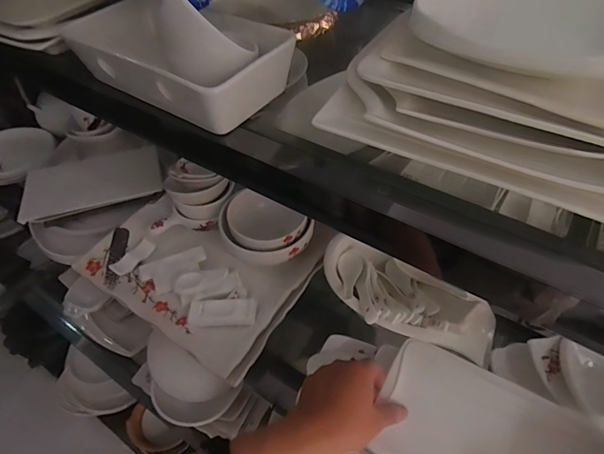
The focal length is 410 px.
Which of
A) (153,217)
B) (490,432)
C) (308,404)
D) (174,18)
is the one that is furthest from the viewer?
(153,217)

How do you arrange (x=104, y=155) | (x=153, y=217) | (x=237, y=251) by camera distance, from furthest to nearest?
(x=104, y=155)
(x=153, y=217)
(x=237, y=251)

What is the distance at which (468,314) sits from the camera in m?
0.515

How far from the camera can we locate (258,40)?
1.391ft

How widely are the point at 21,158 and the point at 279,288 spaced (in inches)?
27.61

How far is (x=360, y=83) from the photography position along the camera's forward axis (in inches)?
14.81

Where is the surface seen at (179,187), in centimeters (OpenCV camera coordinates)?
(-21.3, -6.9, 70.7)

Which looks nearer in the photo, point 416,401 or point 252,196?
point 416,401

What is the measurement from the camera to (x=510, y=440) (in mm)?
490

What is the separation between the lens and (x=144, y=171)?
927 millimetres

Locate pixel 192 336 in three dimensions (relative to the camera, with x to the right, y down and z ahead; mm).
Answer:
(-156, 155, 584)

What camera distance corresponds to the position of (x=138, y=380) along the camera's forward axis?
951 mm

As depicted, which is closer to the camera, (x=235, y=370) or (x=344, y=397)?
(x=344, y=397)

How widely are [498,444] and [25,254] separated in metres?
1.173

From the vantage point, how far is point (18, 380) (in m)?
1.645

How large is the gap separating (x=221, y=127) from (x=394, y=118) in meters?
0.165

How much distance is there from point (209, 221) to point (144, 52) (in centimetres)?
28.3

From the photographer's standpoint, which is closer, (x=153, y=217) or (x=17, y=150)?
(x=153, y=217)

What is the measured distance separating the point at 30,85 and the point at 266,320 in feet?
2.539

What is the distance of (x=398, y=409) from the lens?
0.480 m

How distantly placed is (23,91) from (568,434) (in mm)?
1142

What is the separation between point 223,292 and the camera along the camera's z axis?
631 mm

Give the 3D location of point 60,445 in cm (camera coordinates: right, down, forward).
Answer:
(-90.3, 81.6, 155.3)
